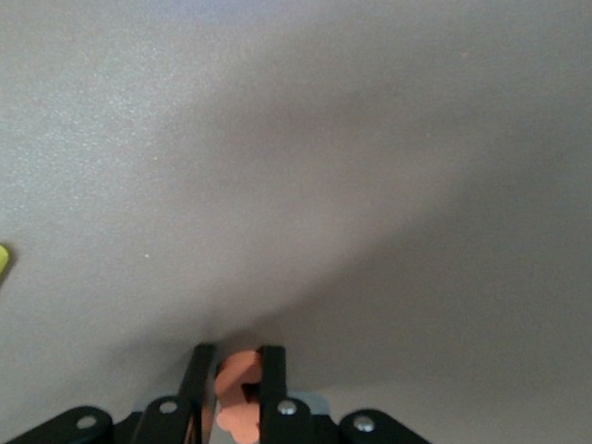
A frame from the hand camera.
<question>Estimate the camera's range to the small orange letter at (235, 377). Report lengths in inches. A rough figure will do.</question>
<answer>6</answer>
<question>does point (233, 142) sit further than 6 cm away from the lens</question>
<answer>yes</answer>
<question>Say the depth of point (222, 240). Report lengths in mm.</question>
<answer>149</answer>
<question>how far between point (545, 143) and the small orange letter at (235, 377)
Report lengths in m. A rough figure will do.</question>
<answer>0.12</answer>
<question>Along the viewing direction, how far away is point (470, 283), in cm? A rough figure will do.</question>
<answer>16</answer>
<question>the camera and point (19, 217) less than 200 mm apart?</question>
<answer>yes</answer>
